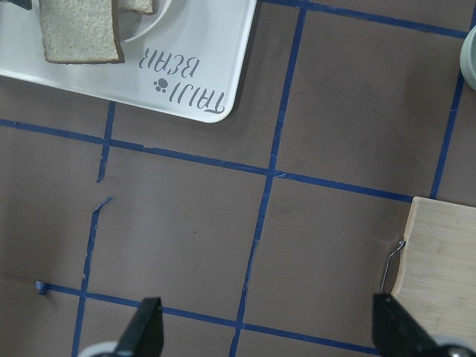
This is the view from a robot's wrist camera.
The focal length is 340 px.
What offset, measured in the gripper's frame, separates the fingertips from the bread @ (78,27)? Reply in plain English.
About 22.4 cm left, 22.8 cm up and 31.2 cm forward.
